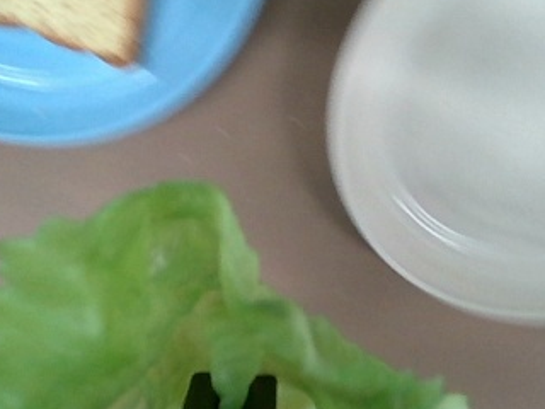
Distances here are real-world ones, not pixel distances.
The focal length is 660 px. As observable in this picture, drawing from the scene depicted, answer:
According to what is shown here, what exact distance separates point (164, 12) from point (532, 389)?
299 millimetres

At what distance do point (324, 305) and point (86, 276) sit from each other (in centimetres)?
22.2

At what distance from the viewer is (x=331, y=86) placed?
28.6 centimetres

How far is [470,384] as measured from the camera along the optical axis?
1.275 ft

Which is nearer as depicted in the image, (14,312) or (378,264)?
(14,312)

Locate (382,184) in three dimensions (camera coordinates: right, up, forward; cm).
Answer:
(5.1, 0.9, 30.3)

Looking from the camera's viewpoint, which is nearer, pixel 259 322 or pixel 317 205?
pixel 259 322

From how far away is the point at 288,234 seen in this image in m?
0.332

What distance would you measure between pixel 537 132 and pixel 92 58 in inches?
7.63

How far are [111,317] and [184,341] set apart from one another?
1.8 centimetres

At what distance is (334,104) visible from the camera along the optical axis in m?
0.278

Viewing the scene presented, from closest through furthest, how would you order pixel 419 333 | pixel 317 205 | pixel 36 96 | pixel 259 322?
pixel 259 322 → pixel 36 96 → pixel 317 205 → pixel 419 333

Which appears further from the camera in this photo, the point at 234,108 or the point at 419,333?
the point at 419,333

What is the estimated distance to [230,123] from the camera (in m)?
0.299

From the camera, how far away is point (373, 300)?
356 millimetres

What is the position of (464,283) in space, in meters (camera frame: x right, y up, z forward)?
(0.092, -0.038, 0.317)

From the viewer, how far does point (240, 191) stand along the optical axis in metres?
0.319

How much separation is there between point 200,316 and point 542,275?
219mm

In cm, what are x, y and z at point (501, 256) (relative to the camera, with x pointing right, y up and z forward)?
(11.0, -2.5, 31.7)

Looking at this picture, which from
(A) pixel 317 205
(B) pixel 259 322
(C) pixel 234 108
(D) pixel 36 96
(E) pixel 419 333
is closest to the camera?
(B) pixel 259 322

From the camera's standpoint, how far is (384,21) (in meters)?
0.260

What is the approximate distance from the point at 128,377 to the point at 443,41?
18.8 centimetres

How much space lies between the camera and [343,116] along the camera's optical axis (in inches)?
11.08
